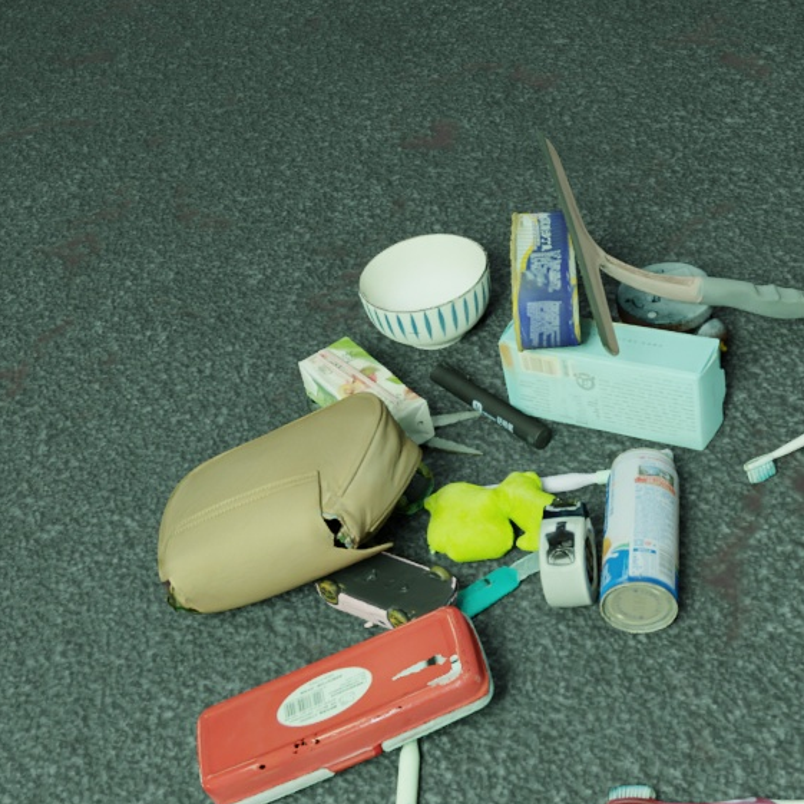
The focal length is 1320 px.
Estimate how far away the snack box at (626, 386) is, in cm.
104.2
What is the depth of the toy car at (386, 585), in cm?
94.7
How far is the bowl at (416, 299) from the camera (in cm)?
116.3
